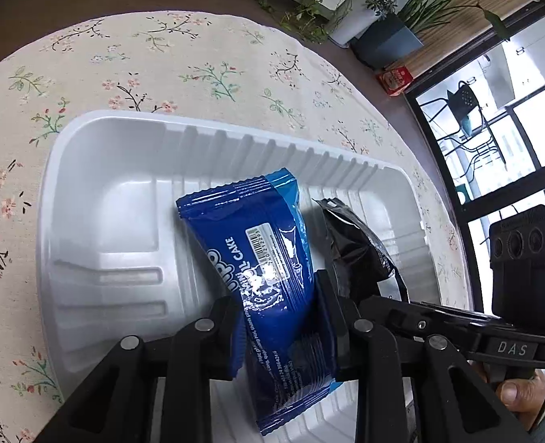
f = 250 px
From the lens, the spot at pixel <324, 137> is about twenty-four centimetres away.
As far as I can tell, the spot at pixel <161, 219> is thirteen centimetres from the camera.
As far as I can tell, the white tray at <88, 182> is ten centimetres from the camera.
As for the spot at pixel <465, 174> and the blue packet at <259, 263>, the farther away is the spot at pixel <465, 174>.
In this image, the depth of the spot at pixel <420, 73> is roughly one hundred eighty-four centimetres.
When the spot at pixel <299, 114> and the spot at pixel <207, 172> are compared by distance to the camera, the closer is the spot at pixel <207, 172>.
The distance between the lens and the spot at pixel <382, 46> is one hundred fifty-four centimetres.
